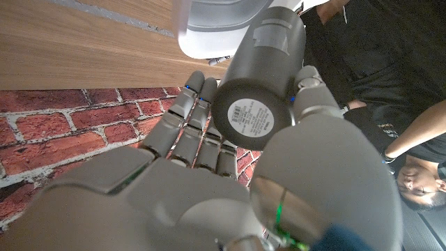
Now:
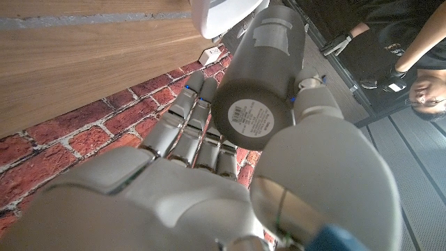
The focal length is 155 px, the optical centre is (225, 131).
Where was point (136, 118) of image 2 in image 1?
[110, 120]
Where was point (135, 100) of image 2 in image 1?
[118, 102]
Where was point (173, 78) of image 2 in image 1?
[167, 94]
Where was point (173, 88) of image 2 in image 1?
[163, 103]
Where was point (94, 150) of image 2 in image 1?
[43, 138]
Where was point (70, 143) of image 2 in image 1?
[17, 121]
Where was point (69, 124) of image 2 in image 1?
[29, 102]
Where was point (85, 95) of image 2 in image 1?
[61, 79]
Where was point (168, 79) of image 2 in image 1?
[163, 94]
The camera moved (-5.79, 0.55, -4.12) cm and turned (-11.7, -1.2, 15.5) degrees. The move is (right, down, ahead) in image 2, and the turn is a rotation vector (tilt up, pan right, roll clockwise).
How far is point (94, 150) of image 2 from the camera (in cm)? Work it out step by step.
In image 1: (43, 138)
Lens distortion: small
Corrected for the turn = (43, 138) rotated by (11.7, 1.2, -15.5) degrees = (58, 153)
Parallax in x = 58 - 94 = -36 px
Pixels from centre = 58 - 225 = -167 px
Depth = (focal length * move right - pixels from centre * move ahead) / parallax = (155 * (-5.79) - (-167) * (-4.12)) / (-36) = (-897.45 - 688.04) / (-36) = -1585.49 / (-36) = 44.0 cm
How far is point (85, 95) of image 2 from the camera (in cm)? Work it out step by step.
In image 1: (61, 79)
Lens distortion: small, but non-square pixels can throw off triangulation
Estimated depth ~ 44.3 cm
